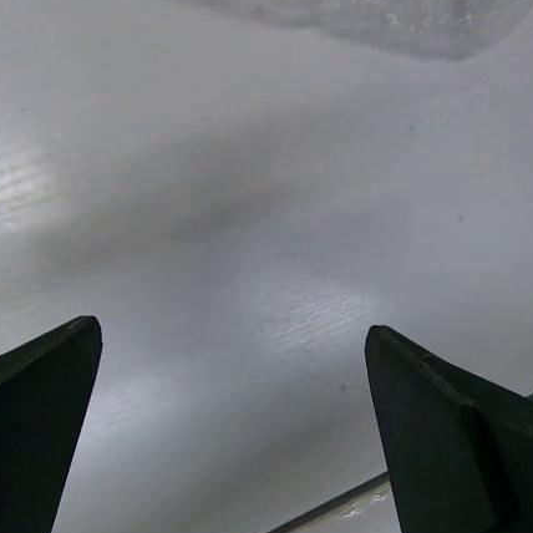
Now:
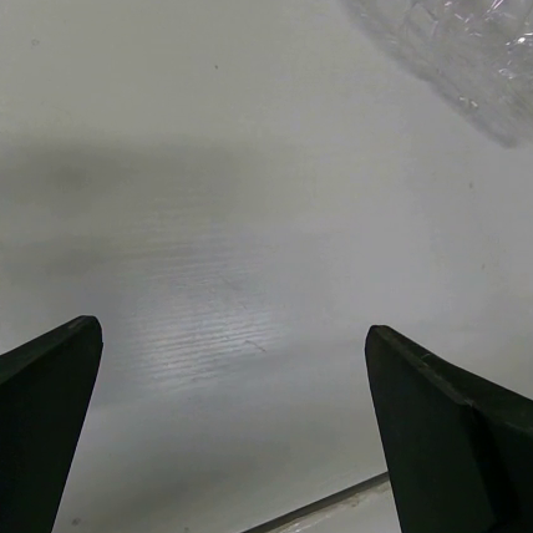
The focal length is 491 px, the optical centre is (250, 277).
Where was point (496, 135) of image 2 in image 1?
[434, 56]
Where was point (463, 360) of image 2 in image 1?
[461, 331]
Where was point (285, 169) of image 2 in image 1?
[143, 187]
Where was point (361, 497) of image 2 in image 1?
[355, 504]
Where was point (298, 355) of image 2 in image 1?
[224, 375]
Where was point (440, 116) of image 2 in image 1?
[339, 61]
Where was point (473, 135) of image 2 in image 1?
[398, 67]
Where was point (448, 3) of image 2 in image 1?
out of view
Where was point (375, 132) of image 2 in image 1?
[250, 110]
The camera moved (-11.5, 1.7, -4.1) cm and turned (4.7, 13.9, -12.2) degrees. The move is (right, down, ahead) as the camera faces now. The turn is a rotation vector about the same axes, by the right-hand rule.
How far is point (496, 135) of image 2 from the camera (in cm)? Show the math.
Match in image 1: (434, 56)
Lens distortion: small
Without the rotation = (434, 56) rotated by (-4.7, -13.9, 12.2) degrees = (338, 143)
Parallax in x = 338 - 496 = -158 px
Pixels from centre = 338 - 250 = 88 px
Depth = (focal length * move right - pixels from centre * move ahead) / parallax = (491 * (-11.5) - 88 * (-4.1)) / (-158) = (-5646.5 - (-360.8)) / (-158) = -5285.7 / (-158) = 33.5 cm
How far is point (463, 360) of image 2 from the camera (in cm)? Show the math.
Match in image 1: (461, 331)
Lens distortion: small
Without the rotation = (461, 331) rotated by (-4.7, -13.9, 12.2) degrees = (315, 396)
Parallax in x = 315 - 463 = -148 px
Pixels from centre = 315 - 250 = 65 px
Depth = (focal length * move right - pixels from centre * move ahead) / parallax = (491 * (-11.5) - 65 * (-4.1)) / (-148) = (-5646.5 - (-266.5)) / (-148) = -5380 / (-148) = 36.4 cm
